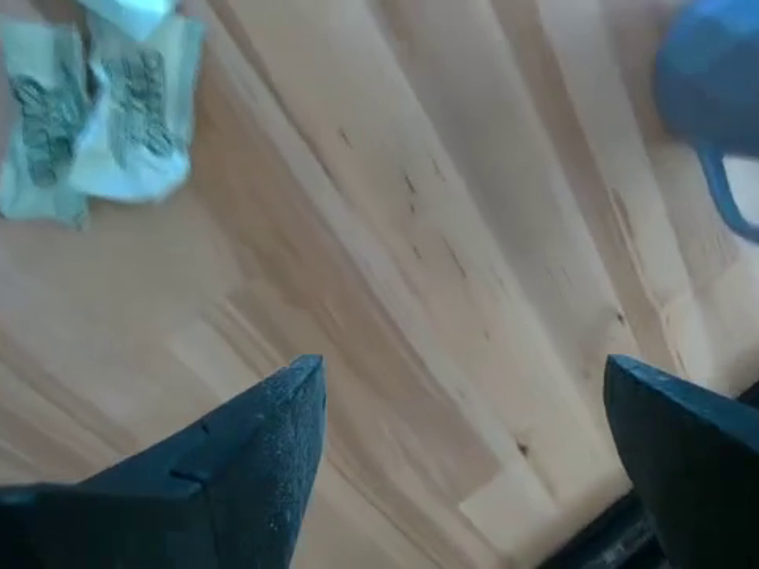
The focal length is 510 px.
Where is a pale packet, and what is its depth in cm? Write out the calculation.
Pixel: (133, 158)
Edge pixels: (126, 202), (143, 43)
Size in pixels = sqrt((143 - 126)^2 + (202 - 43)^2) = 160 px
Real size ≈ 5.0 cm
Depth = focal length * real size / size in pixels = 510 * 5.0 / 160 = 15.9 cm
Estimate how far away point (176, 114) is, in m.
0.168
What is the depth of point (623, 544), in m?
0.338
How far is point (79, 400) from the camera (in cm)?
19.0
